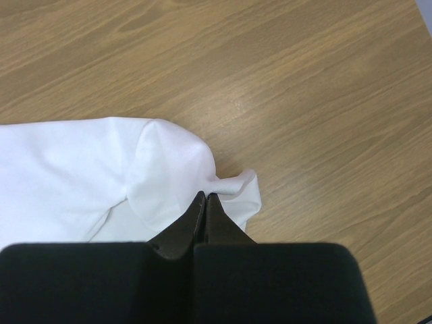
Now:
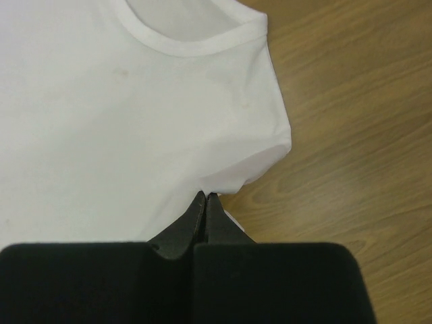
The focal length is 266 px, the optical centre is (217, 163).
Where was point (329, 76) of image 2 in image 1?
[291, 109]
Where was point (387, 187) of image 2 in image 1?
[343, 202]
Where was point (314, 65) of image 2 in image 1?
[277, 100]
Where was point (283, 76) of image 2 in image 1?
[252, 110]
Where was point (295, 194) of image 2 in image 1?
[268, 214]
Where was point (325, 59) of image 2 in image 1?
[287, 95]
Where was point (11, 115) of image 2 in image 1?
out of view
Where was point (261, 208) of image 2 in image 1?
hidden
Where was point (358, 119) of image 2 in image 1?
[317, 146]
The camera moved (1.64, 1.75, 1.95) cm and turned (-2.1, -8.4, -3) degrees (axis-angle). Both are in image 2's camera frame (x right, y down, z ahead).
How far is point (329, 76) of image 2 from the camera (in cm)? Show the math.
In image 1: (291, 109)
Lens distortion: small
Corrected for the turn = (291, 109) rotated by (2.1, 8.4, 3) degrees = (339, 101)
Parallax in y = 101 - 76 = 25 px
Pixels from centre = 101 - 163 = -62 px
Depth = (focal length × move down - pixels from centre × move ahead) / parallax = (266 × 1.75 - (-62) × 1.95) / 25 = (465.5 - (-120.9)) / 25 = 586.4 / 25 = 23.5 cm
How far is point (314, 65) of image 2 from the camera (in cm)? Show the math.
In image 1: (277, 100)
Lens distortion: small
Corrected for the turn = (277, 100) rotated by (2.1, 8.4, 3) degrees = (324, 91)
Parallax in y = 91 - 65 = 26 px
Pixels from centre = 91 - 163 = -72 px
Depth = (focal length × move down - pixels from centre × move ahead) / parallax = (266 × 1.75 - (-72) × 1.95) / 26 = (465.5 - (-140.4)) / 26 = 605.9 / 26 = 23.3 cm
